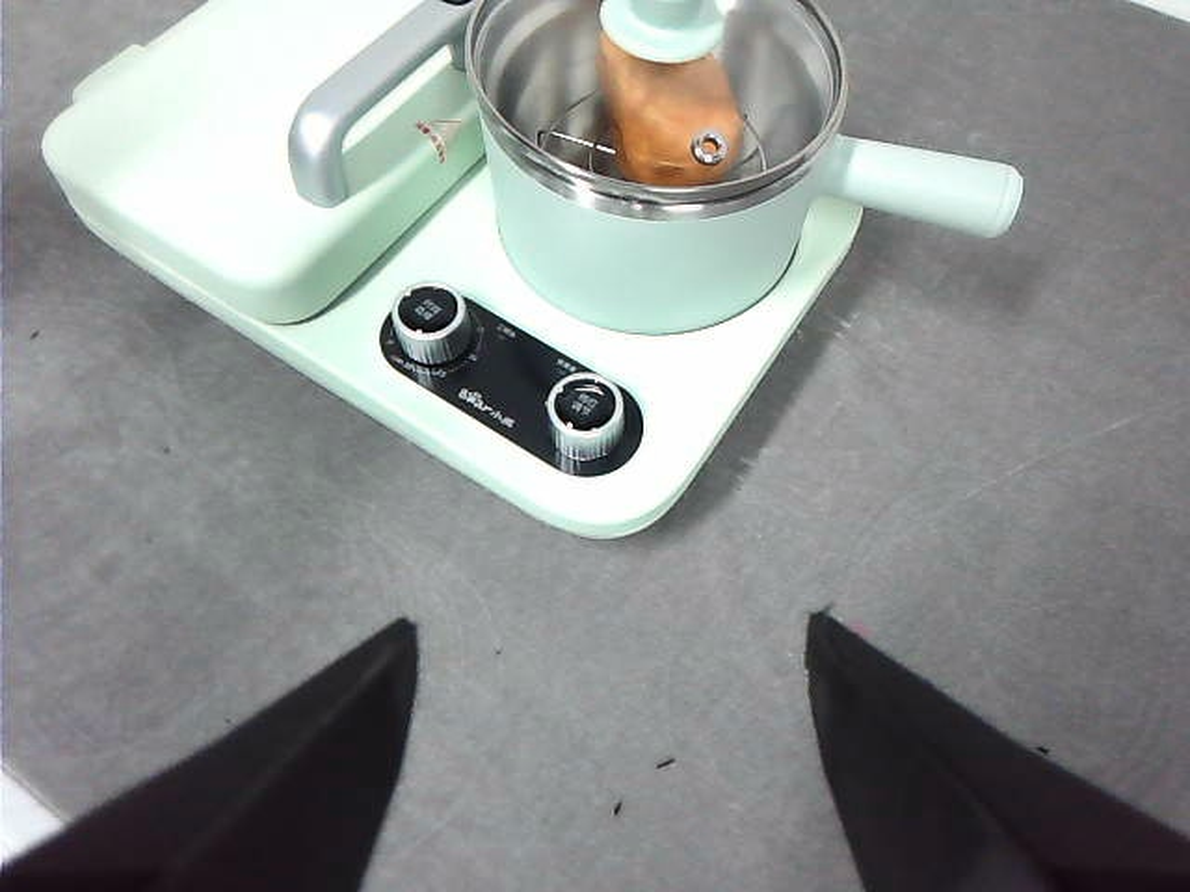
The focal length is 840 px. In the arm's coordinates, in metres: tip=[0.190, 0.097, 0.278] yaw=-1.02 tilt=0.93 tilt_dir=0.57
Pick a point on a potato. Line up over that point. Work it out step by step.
Potato: pixel (668, 112)
Going straight down, the gripper lands at: (620, 852)
Error right in the image ≈ 0.019 m
Error up in the image ≈ 0.263 m
Image right, in the arm's axes = (cos(yaw), sin(yaw)) = (cos(-1.02), sin(-1.02)) = (0.523, -0.852)
Image up, in the arm's axes = (-sin(yaw), cos(yaw)) = (0.852, 0.523)
Move = error right × image right + error up × image up = 0.019 × (0.523, -0.852) + 0.263 × (0.852, 0.523) = (0.234, 0.121) m
Target = tip + move = (0.190, 0.097) + (0.234, 0.121) = (0.424, 0.218) m
Length of the move = √(0.234² + 0.121²) = 0.263 m
Lined up already (within 0.02 m)? 0.263 ≥ 0.02, so no
